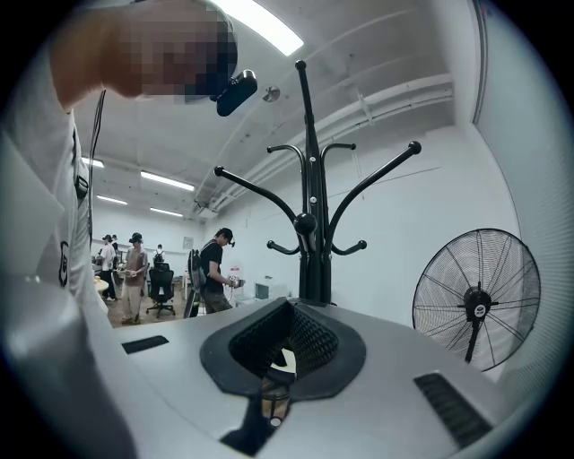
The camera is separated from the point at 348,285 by 50.9 inches.
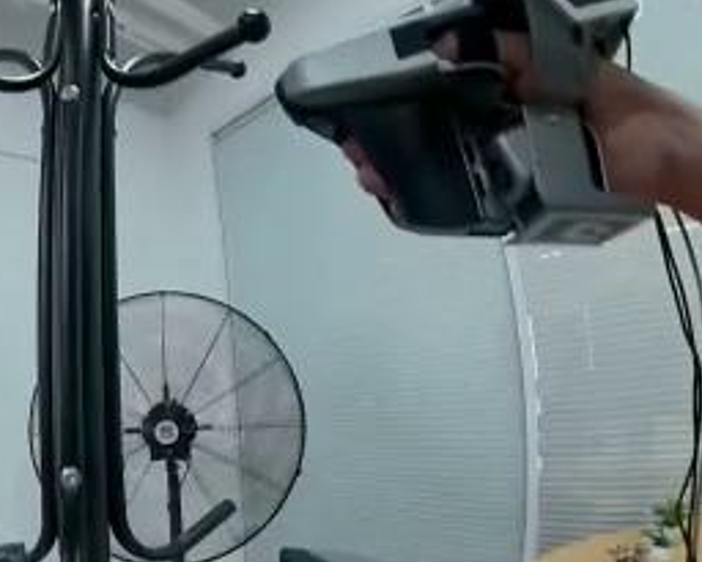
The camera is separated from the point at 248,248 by 67.3 inches.
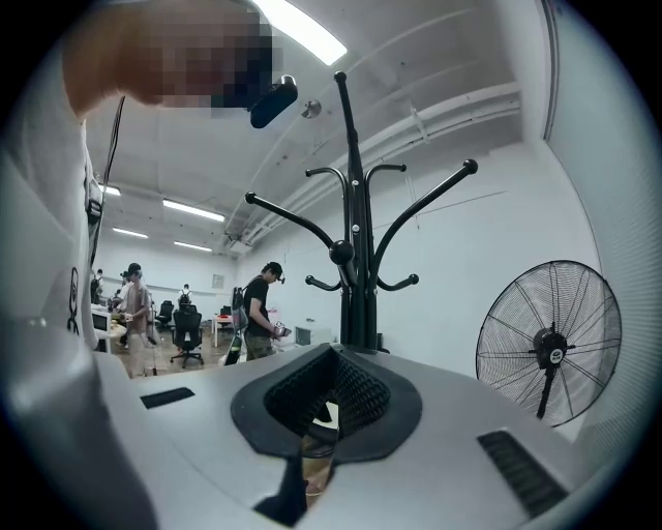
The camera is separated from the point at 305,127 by 71.2 inches.
